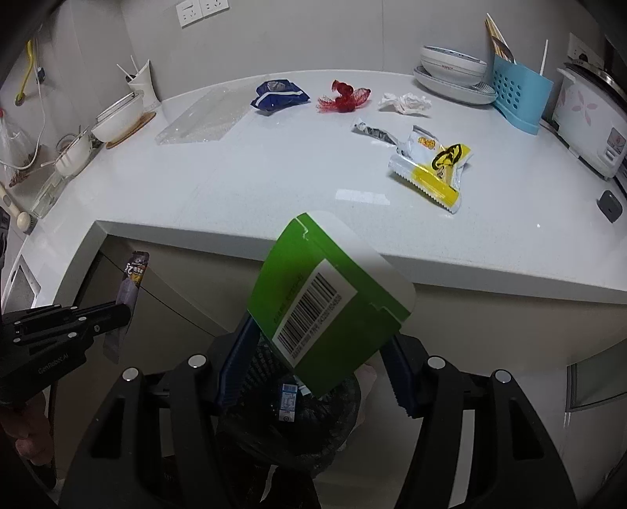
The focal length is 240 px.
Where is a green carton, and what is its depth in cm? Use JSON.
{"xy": [325, 298], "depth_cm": 7.1}
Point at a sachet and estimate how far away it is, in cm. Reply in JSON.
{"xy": [131, 286], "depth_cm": 16.4}
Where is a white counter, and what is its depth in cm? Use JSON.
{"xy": [274, 165], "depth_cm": 24.6}
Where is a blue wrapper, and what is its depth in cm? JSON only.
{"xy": [280, 96], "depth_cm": 32.2}
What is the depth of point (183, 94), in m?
0.56
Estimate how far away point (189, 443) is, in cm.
3.8
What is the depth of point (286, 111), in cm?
33.0
